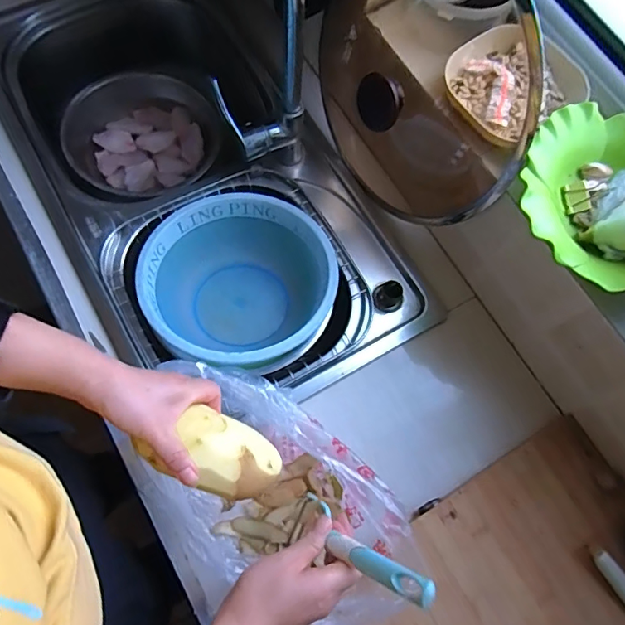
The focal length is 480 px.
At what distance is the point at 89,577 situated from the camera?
1.088 ft

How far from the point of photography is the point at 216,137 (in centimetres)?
84.1

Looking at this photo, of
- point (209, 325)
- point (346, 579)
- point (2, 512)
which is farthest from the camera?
point (209, 325)

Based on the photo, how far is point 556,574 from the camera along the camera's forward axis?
551mm

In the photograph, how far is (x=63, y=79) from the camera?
87.4cm

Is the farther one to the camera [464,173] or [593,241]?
[464,173]

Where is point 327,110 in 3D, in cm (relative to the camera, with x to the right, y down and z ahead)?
(2.1, -30.6, 74.5)

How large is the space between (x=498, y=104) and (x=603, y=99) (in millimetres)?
154

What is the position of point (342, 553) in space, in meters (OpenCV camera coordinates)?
(0.026, 0.209, 0.416)

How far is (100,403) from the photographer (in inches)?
15.52

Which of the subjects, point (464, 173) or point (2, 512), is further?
point (464, 173)

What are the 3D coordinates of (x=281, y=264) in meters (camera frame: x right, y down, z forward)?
(-0.047, -0.070, 0.714)

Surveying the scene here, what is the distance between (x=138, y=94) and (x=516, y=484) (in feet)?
2.776

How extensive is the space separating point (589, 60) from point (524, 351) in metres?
0.354

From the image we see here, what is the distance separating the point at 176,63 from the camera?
92.0 centimetres

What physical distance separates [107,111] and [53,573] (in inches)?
30.42

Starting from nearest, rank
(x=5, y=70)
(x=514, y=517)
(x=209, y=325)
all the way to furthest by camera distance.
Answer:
(x=514, y=517), (x=209, y=325), (x=5, y=70)

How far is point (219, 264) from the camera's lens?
2.290 ft

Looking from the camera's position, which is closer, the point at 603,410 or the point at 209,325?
the point at 603,410

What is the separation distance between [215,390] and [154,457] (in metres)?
0.083

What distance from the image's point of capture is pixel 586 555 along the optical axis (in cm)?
56.2

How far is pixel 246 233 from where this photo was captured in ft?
2.280

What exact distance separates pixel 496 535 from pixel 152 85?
2.838 ft
